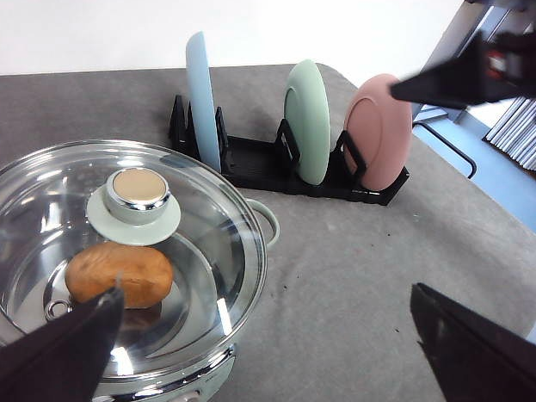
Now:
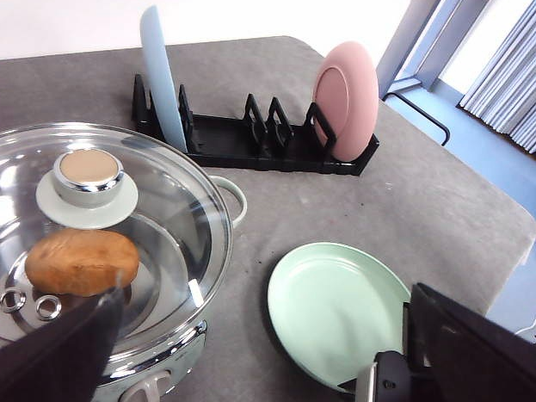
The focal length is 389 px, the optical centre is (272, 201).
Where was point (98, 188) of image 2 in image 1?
[146, 207]
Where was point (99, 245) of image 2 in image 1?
[137, 260]
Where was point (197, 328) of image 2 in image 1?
[228, 351]
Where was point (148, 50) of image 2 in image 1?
[192, 72]
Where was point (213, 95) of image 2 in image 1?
[247, 117]
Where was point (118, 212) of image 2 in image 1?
[161, 231]
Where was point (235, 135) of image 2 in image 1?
[266, 158]
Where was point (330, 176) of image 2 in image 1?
[358, 204]
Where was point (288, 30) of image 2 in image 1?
[320, 56]
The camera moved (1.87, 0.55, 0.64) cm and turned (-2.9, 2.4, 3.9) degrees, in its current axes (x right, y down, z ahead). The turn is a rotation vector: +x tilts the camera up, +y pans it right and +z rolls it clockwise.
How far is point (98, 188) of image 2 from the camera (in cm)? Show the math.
In image 1: (146, 207)
Lens distortion: small
With the camera's turn undone = (146, 207) rotated by (2.9, -2.4, -3.9) degrees = (128, 197)
Parallax in x = 128 − 98 = 30 px
Pixels from centre = 128 − 272 = -144 px
Depth = (focal length × move right − pixels from centre × move ahead) / parallax = (389 × 1.87 − (-144) × 0.64) / 30 = (727.43 − (-92.16)) / 30 = 819.59 / 30 = 27.3 cm
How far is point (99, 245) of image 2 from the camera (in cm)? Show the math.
In image 1: (137, 260)
Lens distortion: small
With the camera's turn undone = (137, 260) rotated by (2.9, -2.4, -3.9) degrees = (123, 250)
Parallax in x = 123 − 99 = 24 px
Pixels from centre = 123 − 272 = -149 px
Depth = (focal length × move right − pixels from centre × move ahead) / parallax = (389 × 1.87 − (-149) × 0.64) / 24 = (727.43 − (-95.36)) / 24 = 822.79 / 24 = 34.3 cm
